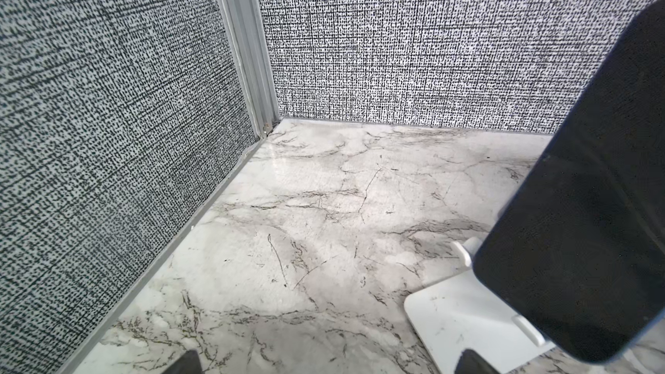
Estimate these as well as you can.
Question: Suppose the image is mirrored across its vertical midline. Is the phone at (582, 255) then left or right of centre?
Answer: left

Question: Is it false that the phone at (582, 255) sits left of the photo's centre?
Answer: yes

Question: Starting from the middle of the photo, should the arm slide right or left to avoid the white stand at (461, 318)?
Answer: left

